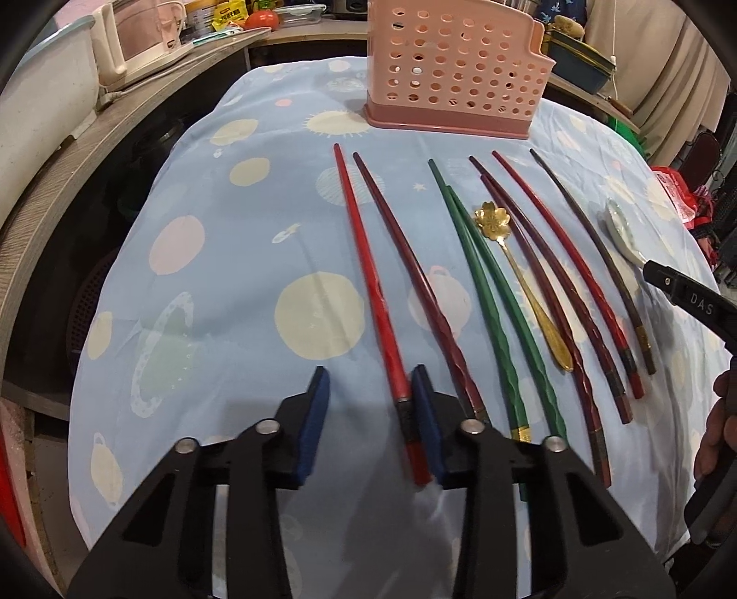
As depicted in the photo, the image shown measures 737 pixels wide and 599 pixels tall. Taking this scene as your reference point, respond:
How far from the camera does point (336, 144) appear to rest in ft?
0.697

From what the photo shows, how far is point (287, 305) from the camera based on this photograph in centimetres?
14.1

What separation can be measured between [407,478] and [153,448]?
125 mm

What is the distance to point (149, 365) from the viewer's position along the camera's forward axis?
0.117 m

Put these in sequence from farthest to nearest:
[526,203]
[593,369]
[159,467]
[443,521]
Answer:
[526,203] → [593,369] → [443,521] → [159,467]

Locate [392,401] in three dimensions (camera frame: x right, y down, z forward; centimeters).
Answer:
(1.0, 4.6, 12.1)

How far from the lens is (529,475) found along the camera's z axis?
2.40 inches

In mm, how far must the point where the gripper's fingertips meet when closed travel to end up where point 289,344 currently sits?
40

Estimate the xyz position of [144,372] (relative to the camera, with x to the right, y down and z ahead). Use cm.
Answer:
(-12.3, 4.0, 11.5)

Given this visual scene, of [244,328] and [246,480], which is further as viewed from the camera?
[244,328]

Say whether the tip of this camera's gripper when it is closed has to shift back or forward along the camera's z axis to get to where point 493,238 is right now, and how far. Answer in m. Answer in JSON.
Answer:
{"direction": "forward", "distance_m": 0.041}

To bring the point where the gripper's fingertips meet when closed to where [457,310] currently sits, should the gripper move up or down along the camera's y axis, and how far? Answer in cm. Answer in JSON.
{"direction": "up", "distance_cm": 2.9}

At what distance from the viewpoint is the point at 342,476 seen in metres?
0.103

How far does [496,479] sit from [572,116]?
498 mm

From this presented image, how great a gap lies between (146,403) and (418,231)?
0.615ft

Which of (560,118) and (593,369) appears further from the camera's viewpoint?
(560,118)

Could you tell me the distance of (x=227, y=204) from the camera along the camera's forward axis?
175 millimetres

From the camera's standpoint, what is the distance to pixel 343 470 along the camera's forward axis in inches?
4.10

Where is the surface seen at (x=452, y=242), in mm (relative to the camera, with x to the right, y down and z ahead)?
(51, -35, 167)

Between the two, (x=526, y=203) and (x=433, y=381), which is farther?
(x=526, y=203)

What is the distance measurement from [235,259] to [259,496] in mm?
135

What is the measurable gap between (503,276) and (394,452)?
0.113 meters

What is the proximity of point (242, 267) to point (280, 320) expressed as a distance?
0.043m

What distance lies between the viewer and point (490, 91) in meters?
0.197

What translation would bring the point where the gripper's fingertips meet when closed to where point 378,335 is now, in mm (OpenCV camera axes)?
(5, -17, 6)

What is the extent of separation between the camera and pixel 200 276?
0.479 ft

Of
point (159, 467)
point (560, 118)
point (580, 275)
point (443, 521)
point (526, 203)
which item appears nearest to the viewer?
point (159, 467)
